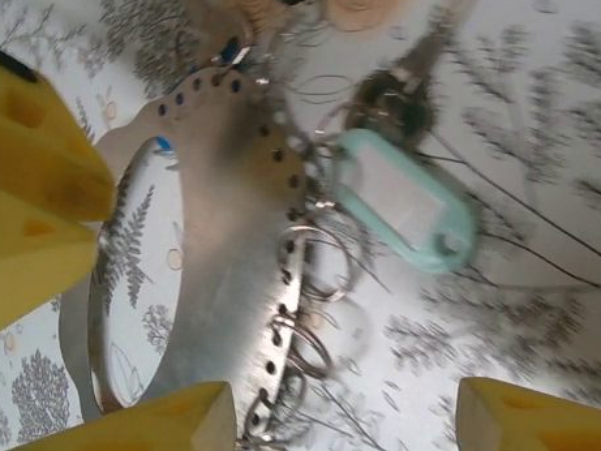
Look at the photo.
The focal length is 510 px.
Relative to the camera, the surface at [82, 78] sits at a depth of 23.2 cm.
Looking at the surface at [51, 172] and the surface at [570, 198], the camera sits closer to the surface at [570, 198].
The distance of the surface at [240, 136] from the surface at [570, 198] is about 10.1 cm.
